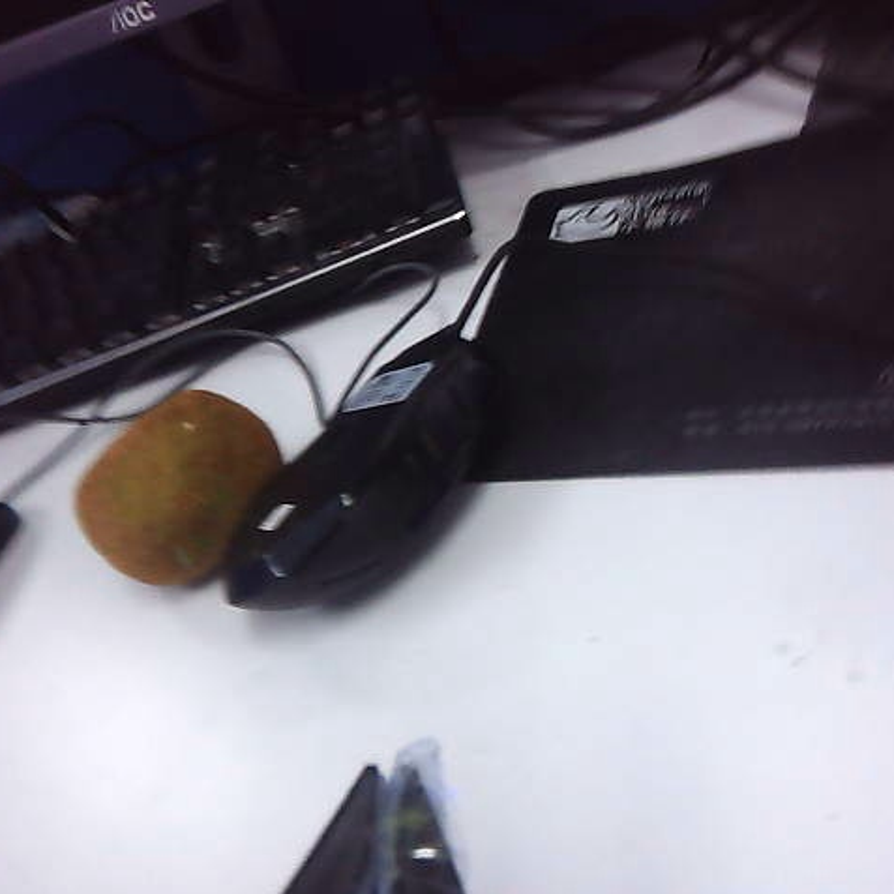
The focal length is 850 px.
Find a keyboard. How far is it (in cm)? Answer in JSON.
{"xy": [137, 246], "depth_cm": 45.1}
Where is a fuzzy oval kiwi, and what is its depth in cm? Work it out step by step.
Pixel: (175, 484)
Endpoints: (118, 571), (227, 398)
Apparent size = sqrt((227 - 118)^2 + (571 - 398)^2) = 204 px
Physical size: about 7.0 cm
Distance = focal length * physical size / apparent size = 850 * 7.0 / 204 = 29.2 cm
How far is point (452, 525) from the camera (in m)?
0.296
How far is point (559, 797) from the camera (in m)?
0.218
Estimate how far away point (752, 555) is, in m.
0.252
